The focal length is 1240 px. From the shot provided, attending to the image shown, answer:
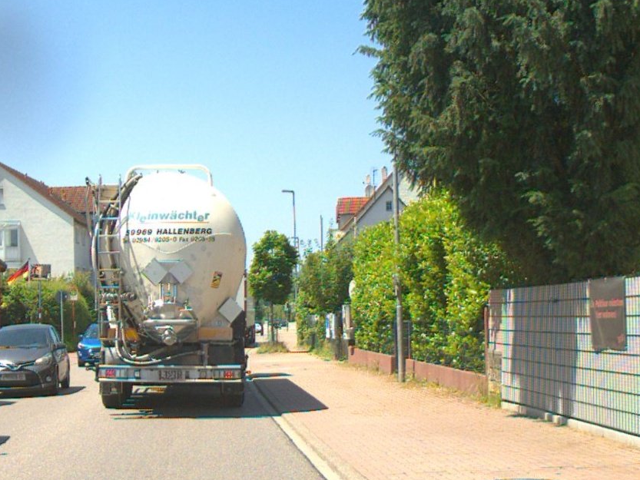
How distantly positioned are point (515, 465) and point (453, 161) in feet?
16.4

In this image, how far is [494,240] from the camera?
15.9 metres

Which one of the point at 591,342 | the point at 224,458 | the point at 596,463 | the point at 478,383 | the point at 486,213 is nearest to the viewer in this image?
the point at 596,463

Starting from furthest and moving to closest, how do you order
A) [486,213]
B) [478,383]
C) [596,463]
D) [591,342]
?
[478,383]
[486,213]
[591,342]
[596,463]

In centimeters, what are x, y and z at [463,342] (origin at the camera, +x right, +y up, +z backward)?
(259, -176, -2259)

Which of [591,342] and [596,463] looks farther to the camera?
[591,342]

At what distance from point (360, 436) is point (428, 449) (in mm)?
1941

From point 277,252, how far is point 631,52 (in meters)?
39.7

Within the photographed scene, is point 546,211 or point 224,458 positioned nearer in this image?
point 224,458

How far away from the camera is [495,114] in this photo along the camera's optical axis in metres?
15.5

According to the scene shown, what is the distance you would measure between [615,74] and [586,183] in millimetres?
1238

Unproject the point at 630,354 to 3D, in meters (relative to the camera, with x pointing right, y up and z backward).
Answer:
(3.37, -1.20, -13.78)

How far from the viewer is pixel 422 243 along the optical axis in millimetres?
24680

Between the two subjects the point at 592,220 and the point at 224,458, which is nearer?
the point at 224,458

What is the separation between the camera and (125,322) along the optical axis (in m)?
19.5

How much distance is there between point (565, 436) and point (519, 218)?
301 cm

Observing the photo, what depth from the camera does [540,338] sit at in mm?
17354

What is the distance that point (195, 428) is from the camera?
17378 mm

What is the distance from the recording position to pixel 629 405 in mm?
13858

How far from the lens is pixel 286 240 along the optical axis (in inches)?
2149

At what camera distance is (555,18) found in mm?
14467

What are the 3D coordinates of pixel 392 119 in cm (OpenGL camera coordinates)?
(96, 153, -1692)

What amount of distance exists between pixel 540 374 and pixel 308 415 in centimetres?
366
